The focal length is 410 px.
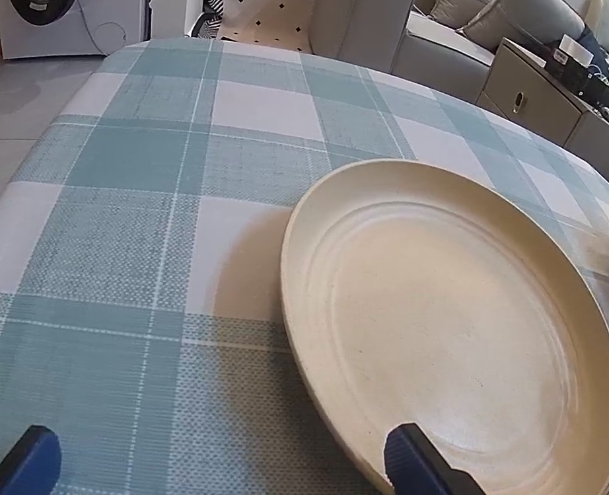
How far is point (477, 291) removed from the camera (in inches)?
8.11

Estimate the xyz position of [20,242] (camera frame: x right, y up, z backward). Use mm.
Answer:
(-128, 7, -152)

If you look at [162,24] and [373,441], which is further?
[162,24]

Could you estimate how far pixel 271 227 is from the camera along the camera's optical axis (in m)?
0.199

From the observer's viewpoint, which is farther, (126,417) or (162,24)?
(162,24)

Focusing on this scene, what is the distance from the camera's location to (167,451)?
0.114m

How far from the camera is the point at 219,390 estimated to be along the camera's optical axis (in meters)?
0.135

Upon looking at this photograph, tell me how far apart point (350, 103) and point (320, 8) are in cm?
152.6

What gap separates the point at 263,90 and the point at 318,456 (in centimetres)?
27.1

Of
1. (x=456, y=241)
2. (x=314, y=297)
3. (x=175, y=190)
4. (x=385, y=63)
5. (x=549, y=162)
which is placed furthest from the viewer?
(x=385, y=63)

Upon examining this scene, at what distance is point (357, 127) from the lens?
0.303 m

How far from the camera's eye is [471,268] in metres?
0.216

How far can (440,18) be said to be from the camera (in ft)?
4.895

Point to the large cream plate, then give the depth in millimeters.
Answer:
(450, 330), 183 millimeters

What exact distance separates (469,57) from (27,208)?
54.66 inches

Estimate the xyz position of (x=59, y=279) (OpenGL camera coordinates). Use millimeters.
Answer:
(-101, -11, -146)

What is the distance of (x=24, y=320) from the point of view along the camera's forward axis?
0.422 ft

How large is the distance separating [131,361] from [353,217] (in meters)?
0.129
